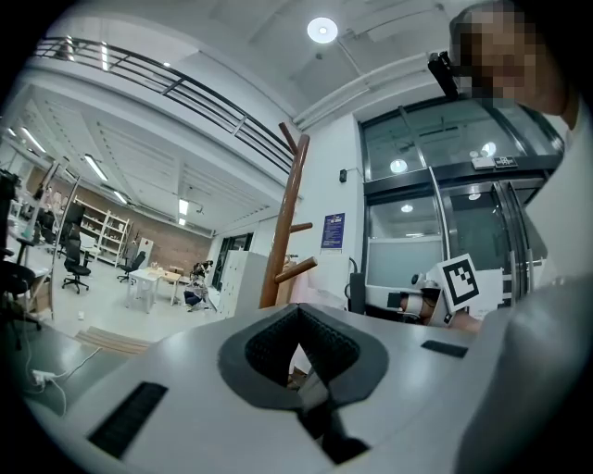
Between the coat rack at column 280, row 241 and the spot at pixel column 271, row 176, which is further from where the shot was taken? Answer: spot at pixel column 271, row 176
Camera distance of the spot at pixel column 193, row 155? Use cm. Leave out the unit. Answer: 134.8
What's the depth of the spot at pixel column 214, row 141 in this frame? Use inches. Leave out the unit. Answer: 57.7
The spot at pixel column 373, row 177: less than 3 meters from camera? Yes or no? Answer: yes
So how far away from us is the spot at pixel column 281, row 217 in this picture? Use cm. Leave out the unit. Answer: 30.4
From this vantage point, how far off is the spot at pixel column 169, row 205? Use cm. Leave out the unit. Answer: 332.8
